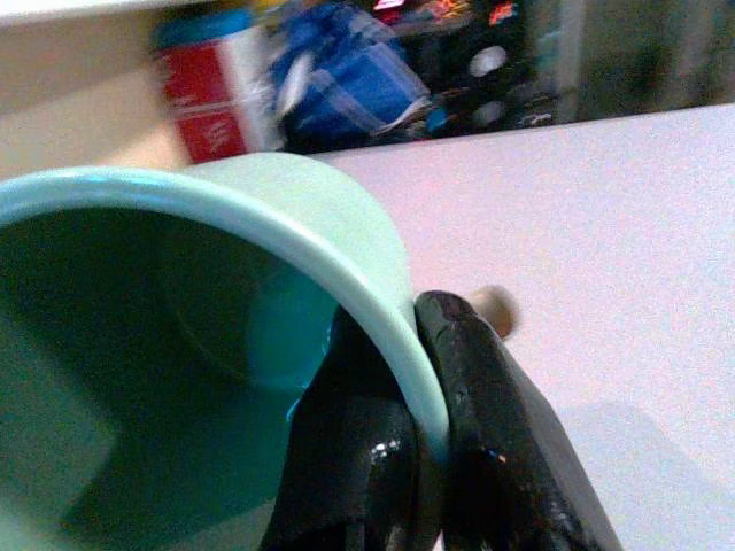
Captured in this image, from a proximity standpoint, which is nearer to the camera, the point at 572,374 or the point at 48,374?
the point at 48,374

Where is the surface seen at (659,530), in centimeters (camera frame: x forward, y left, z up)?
(22.4, -14.0, -12.5)

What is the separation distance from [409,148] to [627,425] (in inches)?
23.16

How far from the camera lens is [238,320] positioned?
0.464ft

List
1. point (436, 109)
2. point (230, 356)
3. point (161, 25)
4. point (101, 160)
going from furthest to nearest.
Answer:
1. point (436, 109)
2. point (161, 25)
3. point (101, 160)
4. point (230, 356)

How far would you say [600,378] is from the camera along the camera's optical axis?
1.012ft

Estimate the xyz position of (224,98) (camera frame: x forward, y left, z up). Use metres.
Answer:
(0.853, 0.264, 0.317)

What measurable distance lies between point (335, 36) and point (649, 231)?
2.212ft

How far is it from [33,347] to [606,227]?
47.9 cm

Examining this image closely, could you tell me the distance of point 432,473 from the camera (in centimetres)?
6.3

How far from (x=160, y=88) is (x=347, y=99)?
0.348 metres

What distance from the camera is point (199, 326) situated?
141mm

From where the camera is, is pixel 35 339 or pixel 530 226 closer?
pixel 35 339

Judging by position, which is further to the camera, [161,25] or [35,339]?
[161,25]

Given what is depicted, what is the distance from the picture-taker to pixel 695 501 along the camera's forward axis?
0.234 metres

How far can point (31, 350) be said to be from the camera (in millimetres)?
94

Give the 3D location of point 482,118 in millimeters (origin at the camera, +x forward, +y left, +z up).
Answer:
(1059, -260, 346)

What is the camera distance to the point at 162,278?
0.133 meters

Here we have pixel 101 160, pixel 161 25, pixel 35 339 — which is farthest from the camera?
pixel 161 25

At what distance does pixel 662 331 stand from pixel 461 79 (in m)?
0.837

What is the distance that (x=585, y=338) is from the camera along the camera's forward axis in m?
0.341

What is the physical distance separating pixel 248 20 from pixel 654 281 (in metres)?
0.851

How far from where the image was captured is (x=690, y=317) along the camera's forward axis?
1.121ft
